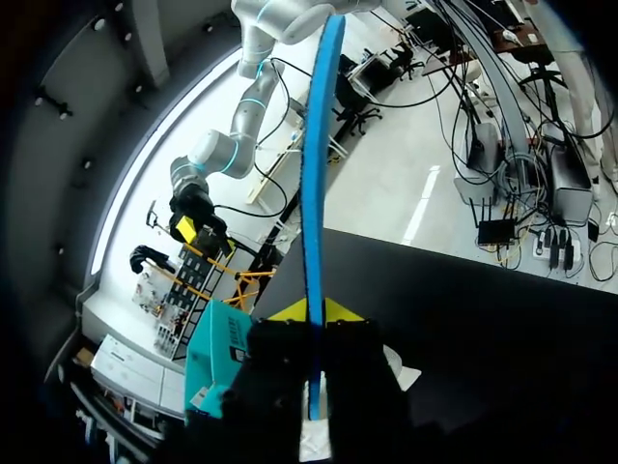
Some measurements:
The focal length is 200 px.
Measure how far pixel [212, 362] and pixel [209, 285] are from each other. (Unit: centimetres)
About 297.5 centimetres
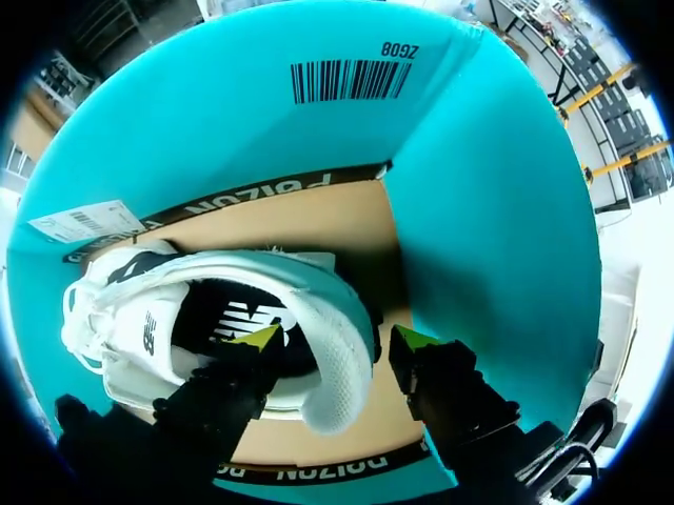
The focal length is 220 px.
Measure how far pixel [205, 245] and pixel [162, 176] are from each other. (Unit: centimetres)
About 8.8 centimetres
